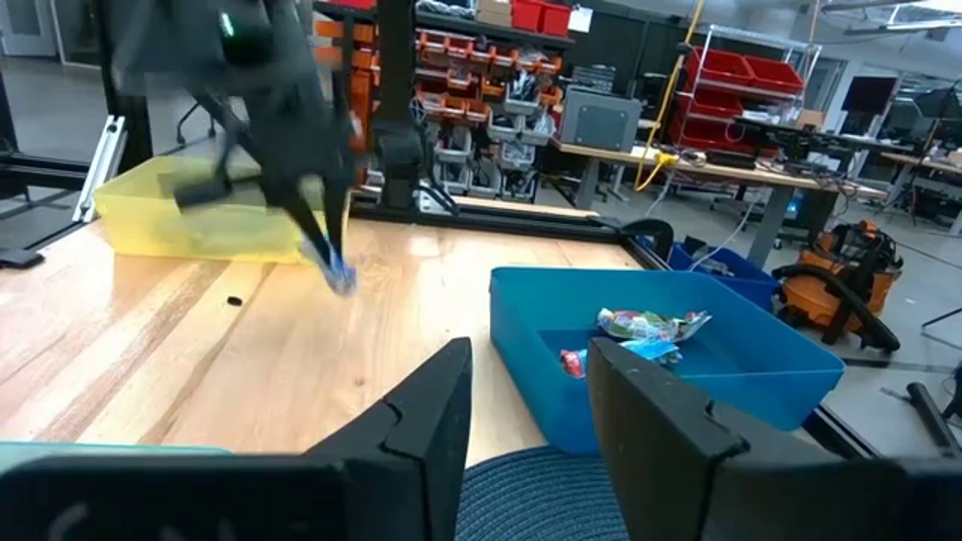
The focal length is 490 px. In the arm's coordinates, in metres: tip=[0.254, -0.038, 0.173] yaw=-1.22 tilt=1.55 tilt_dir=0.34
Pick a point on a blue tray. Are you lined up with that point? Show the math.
Blue tray: pixel (753, 362)
Spot straight below the gripper: below the image
Gap right in the image ≈ 0.272 m
Gap up in the image ≈ 0.302 m
Image right, in the arm's axes = (cos(yaw), sin(yaw)) = (cos(-1.22), sin(-1.22)) = (0.344, -0.939)
Image up, in the arm's axes = (-sin(yaw), cos(yaw)) = (0.939, 0.344)
Move = gap right * image right + gap up * image up = 0.272 * (0.344, -0.939) + 0.302 * (0.939, 0.344) = (0.377, -0.152) m
Target = tip + move = (0.254, -0.038) + (0.377, -0.152) = (0.631, -0.190) m
Length of the move = sqrt(0.377^2 + (-0.152)^2) = 0.406 m
Lined up (within 0.02 m)? 0.406 >= 0.02, so no
